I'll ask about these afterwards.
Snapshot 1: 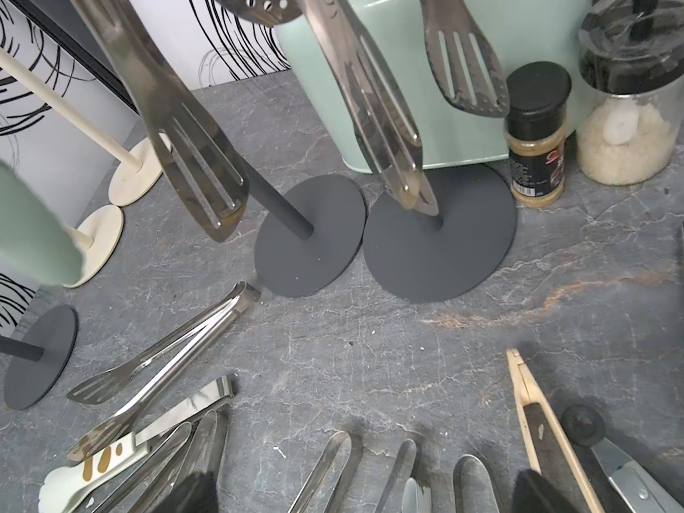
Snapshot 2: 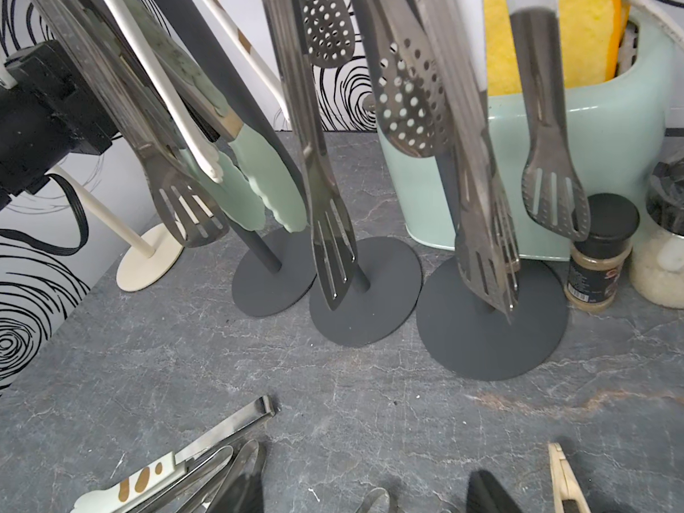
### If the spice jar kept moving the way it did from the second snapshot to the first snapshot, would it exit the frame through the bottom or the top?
the top

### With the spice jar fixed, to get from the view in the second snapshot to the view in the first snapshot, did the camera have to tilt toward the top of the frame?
no

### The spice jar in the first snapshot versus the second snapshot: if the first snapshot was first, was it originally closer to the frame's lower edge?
no

